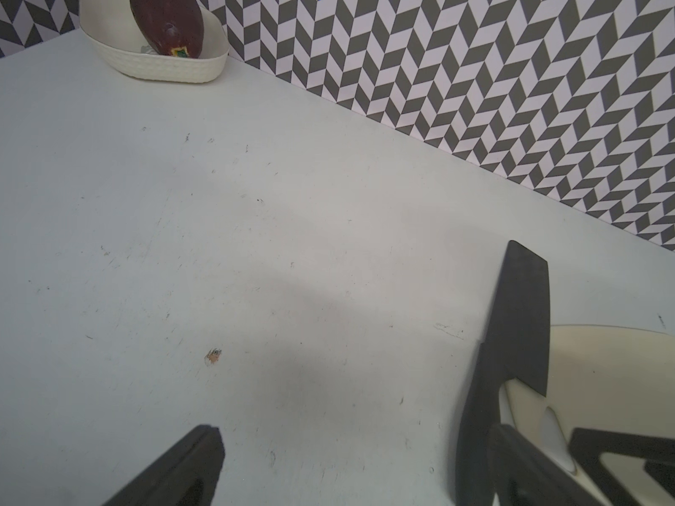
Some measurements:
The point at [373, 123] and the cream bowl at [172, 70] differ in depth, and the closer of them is the cream bowl at [172, 70].
